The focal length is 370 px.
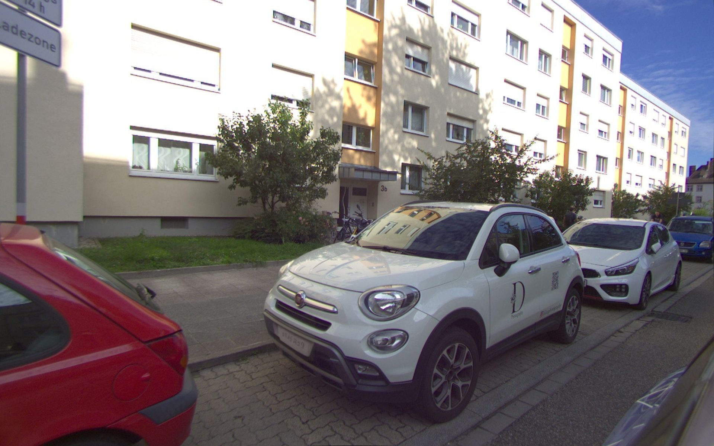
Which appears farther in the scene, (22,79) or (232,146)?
(232,146)

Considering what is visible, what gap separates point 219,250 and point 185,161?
496cm

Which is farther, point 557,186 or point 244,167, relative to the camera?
point 557,186

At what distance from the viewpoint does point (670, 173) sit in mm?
51439

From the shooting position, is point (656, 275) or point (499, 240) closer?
point (499, 240)

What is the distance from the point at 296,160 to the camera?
11.3m

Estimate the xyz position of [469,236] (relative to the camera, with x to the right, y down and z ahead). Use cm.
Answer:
(105, 15, 331)

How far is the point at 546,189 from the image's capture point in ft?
72.3

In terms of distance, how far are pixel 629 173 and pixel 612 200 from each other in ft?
42.2

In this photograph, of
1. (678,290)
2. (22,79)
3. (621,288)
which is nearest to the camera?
(22,79)

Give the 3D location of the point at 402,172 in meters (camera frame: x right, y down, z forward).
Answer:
(2.09, -1.84, 15.27)

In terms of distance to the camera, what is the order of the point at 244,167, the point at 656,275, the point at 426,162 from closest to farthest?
the point at 656,275, the point at 244,167, the point at 426,162

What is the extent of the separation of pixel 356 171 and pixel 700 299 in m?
10.0

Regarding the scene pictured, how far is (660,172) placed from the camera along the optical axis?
47.6 metres

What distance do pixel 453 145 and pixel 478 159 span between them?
9.50 feet

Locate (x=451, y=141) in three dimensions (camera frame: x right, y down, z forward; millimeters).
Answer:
(5024, -3756, 18754)

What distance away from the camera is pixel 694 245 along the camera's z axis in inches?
520

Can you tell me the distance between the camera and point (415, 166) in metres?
18.1

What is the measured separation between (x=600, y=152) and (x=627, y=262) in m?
29.1

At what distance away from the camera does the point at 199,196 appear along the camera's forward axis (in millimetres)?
11702

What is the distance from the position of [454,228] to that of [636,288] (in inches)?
148

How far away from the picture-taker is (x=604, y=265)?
19.9 ft

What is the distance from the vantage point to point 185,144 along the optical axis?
39.1ft
